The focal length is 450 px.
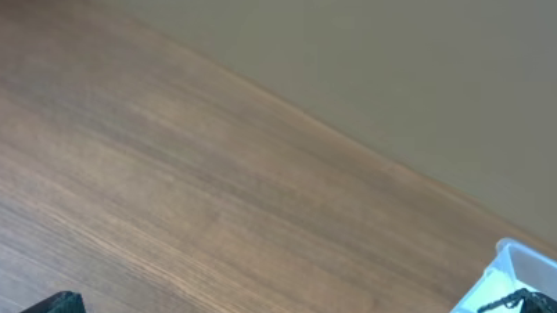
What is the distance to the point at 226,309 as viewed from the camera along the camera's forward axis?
0.34m

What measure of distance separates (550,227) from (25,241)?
663 mm

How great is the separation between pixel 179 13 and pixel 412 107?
0.35m

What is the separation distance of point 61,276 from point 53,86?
9.29 inches

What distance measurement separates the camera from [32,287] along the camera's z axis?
0.30m

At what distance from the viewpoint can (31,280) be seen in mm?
302

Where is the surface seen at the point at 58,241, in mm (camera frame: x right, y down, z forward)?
(-158, 61, 333)

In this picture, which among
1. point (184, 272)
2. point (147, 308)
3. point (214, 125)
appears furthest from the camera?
point (214, 125)

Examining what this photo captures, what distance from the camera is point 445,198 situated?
25.02 inches

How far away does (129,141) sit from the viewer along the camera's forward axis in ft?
1.49

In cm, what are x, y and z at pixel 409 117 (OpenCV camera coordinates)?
(18.4, -5.5, 62.0)

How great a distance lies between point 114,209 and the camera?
0.38m

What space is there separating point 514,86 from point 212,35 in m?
0.41

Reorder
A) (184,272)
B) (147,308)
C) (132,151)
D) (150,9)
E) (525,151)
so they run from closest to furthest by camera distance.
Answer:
(147,308)
(184,272)
(132,151)
(525,151)
(150,9)

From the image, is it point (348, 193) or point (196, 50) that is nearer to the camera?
point (348, 193)

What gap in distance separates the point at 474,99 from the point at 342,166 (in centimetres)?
19.8

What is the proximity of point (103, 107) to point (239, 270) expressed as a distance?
23.2 centimetres

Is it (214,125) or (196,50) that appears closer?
(214,125)

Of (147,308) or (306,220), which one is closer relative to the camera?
(147,308)

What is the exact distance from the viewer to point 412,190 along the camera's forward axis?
61.4 cm

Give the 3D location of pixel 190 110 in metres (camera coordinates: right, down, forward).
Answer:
(-0.104, -0.055, 0.543)

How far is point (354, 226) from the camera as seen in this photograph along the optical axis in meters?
0.49

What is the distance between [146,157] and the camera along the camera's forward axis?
444 millimetres
